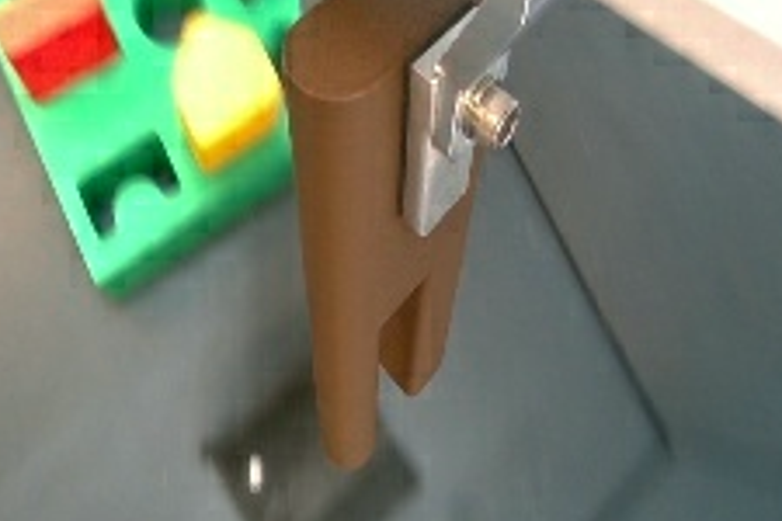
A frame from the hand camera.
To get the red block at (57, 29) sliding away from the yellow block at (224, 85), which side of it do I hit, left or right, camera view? right
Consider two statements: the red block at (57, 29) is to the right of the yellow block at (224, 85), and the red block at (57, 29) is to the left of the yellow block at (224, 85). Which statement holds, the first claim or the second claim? the second claim
